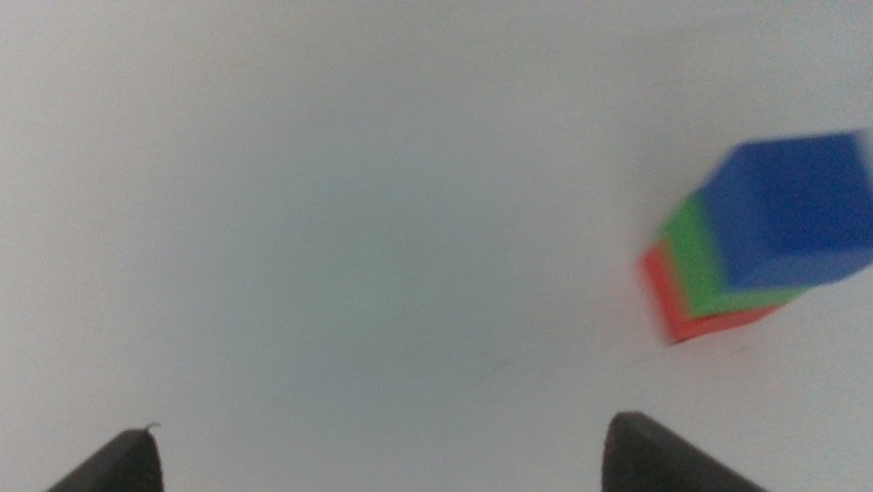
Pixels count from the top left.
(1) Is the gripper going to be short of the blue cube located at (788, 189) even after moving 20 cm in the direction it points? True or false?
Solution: false
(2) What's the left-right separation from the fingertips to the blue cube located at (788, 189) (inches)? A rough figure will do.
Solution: 6 in right
